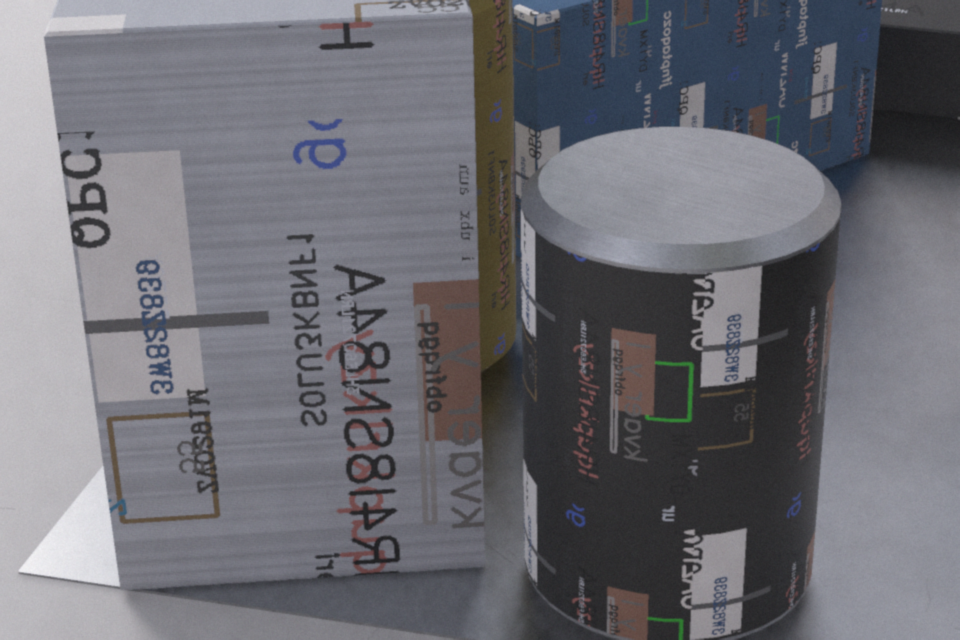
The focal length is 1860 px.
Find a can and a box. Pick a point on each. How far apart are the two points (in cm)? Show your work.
Can: at (675, 379), depth ≈ 41.3 cm
Box: at (277, 281), depth ≈ 44.0 cm
Offset in the image plane ≈ 9.4 cm
Depth offset = 44.0 - 41.3 = 2.7 cm
Distance = √(offset in the image plane² + depth offset²) = √(9.4² + 2.7²) = 9.8 cm
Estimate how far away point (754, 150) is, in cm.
44.5
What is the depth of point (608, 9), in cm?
60.8
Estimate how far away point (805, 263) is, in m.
0.41
